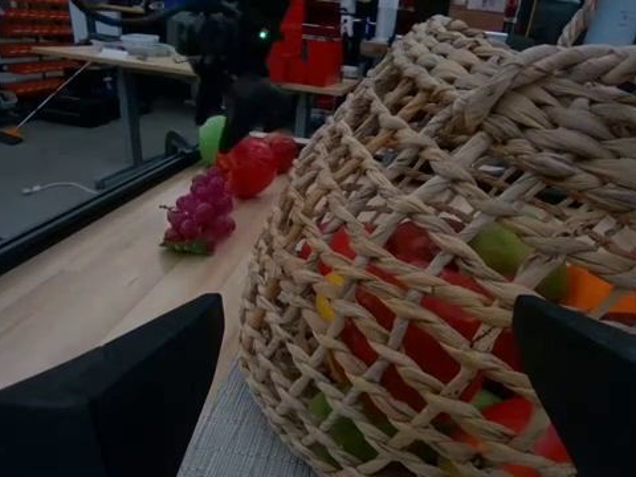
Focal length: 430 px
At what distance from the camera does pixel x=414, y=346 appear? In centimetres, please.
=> 15.9 centimeters
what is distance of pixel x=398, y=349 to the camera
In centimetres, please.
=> 15.1 centimeters
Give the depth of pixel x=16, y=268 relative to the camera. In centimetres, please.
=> 40.0 centimeters
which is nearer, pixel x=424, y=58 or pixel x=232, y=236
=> pixel x=424, y=58
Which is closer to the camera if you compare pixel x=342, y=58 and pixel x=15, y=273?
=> pixel x=15, y=273
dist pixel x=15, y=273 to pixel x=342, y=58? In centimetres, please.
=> 194.4 centimeters
